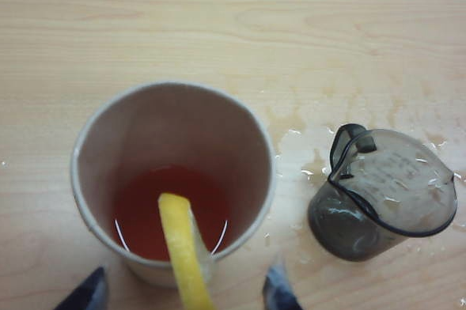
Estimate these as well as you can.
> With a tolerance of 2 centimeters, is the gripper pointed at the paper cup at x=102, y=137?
no
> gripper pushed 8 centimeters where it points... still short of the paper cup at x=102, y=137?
no
